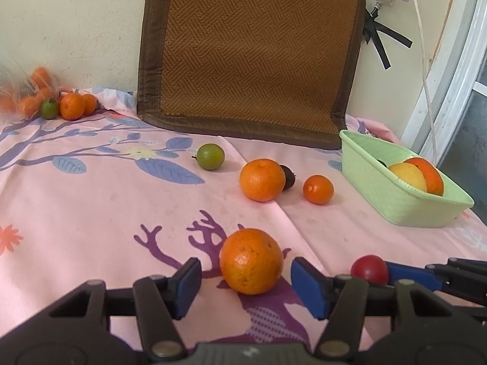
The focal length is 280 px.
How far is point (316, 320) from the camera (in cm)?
15.7
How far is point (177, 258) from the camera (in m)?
0.171
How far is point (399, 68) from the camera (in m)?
0.532
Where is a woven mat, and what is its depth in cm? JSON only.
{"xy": [255, 46], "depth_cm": 40.1}
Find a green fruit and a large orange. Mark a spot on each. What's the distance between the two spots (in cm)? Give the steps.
Green fruit: at (210, 156), depth ≈ 26.7 cm
Large orange: at (251, 260), depth ≈ 14.2 cm
Difference in the image plane ≈ 8.1 cm
Depth difference = 26.7 - 14.2 = 12.5 cm
Total distance = √(difference in the image plane² + depth difference²) = √(8.1² + 12.5²) = 14.9 cm
